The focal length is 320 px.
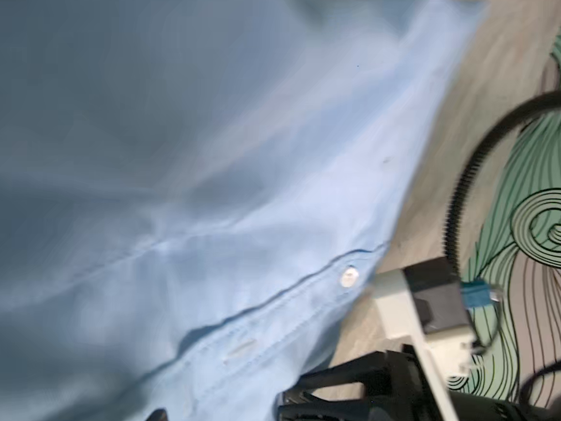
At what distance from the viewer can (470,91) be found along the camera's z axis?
317 mm

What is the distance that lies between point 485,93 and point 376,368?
28.2cm

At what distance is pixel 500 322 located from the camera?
613 millimetres

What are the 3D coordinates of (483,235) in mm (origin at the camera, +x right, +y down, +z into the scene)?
(374, 46, 615)

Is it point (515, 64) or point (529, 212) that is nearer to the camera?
point (515, 64)

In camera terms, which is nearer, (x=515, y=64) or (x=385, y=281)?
(x=385, y=281)

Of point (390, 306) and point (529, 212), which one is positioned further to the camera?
point (529, 212)

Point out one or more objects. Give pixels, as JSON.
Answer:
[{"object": "shirt", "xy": [62, 166]}, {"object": "white button", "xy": [349, 278]}]

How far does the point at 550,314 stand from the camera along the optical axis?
0.57 metres

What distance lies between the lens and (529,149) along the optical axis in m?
0.56

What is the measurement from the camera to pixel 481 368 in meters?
0.64

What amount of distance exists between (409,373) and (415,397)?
0.02 m

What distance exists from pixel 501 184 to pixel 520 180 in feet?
0.09

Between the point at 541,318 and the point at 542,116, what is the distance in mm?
318

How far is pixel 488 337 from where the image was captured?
0.63 meters

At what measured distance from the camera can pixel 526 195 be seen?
22.45 inches

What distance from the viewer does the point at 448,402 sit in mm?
183

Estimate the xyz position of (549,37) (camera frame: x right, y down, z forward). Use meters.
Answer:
(0.337, -0.202, 0.441)
